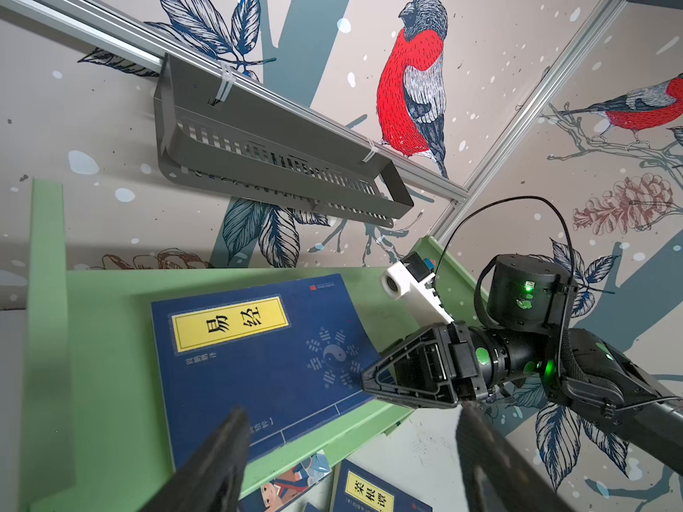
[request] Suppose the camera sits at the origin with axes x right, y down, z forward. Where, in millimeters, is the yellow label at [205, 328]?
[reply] [-119, 57, 236]
